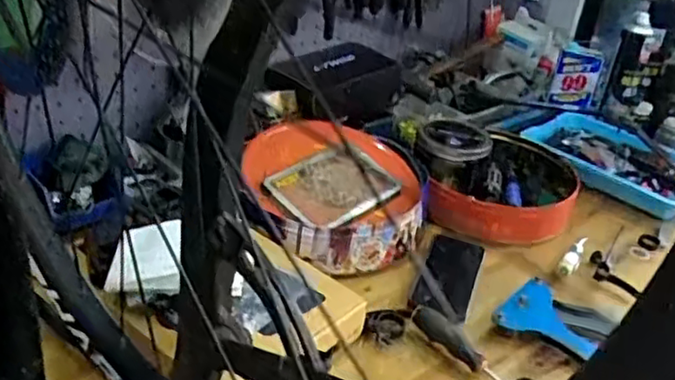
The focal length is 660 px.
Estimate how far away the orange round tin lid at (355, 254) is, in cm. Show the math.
Endpoints: (245, 181), (418, 181)
Actual span: about 25.5 cm
Span in pixels = 418 - 245 = 173 px
Distance from the camera = focal length * actual span / span in pixels = 660 * 25.5 / 173 = 97.3 cm
